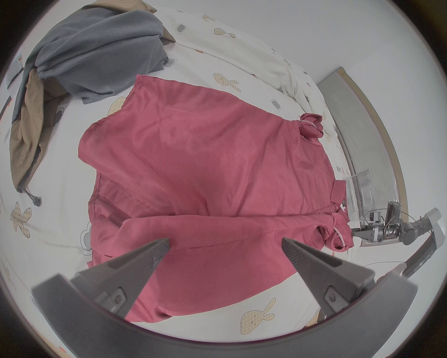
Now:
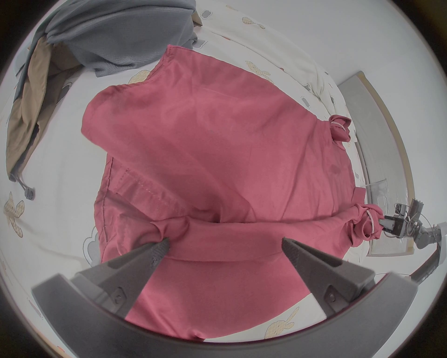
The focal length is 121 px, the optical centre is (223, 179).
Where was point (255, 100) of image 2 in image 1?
[213, 112]
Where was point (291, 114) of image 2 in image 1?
[250, 120]
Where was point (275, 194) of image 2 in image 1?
[230, 192]
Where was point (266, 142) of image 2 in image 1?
[221, 149]
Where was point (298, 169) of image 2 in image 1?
[255, 169]
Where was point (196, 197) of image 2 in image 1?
[161, 197]
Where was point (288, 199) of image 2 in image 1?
[244, 196]
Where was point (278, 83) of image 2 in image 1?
[246, 90]
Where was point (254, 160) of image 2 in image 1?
[210, 165]
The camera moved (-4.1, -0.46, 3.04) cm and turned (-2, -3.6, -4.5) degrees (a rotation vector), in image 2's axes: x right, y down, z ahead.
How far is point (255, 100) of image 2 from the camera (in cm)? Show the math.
In image 1: (213, 112)
Lens distortion: too large to triangulate
Estimated depth: about 14.6 cm
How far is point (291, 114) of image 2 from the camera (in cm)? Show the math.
In image 1: (250, 120)
Lens distortion: too large to triangulate
Estimated depth: about 17.0 cm
